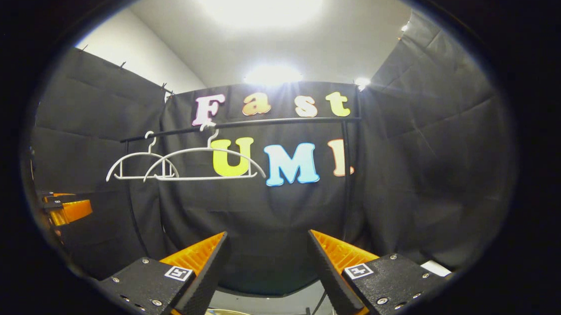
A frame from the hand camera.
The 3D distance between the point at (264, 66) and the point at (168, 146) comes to 214.3 centimetres.
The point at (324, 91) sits 124.1 centimetres from the camera.
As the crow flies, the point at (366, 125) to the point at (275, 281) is 150.9 centimetres.
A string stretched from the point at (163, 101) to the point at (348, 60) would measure 268.8 centimetres.
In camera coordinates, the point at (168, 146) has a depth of 103.8 centimetres.
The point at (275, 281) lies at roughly 84.3 centimetres from the camera.
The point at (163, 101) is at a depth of 110.6 centimetres.
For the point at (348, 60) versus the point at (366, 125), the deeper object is the point at (348, 60).
